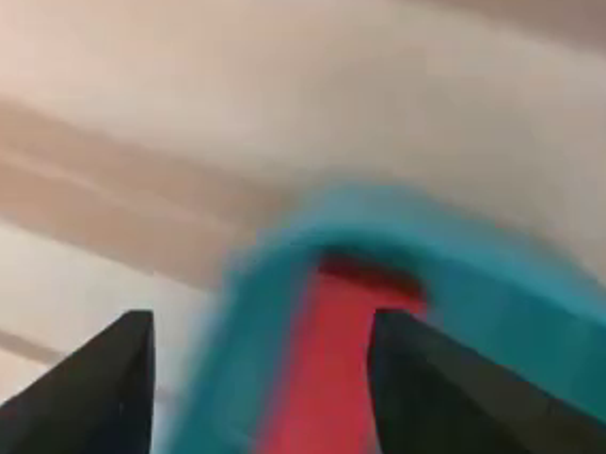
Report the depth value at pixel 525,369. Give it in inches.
8.1 inches.
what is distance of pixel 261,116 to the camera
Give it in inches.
7.3 inches.
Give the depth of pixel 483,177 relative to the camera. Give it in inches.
7.4 inches.
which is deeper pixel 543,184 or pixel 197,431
Pixel 197,431.
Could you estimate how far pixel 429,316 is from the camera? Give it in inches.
7.9 inches.
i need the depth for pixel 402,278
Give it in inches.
7.7 inches.
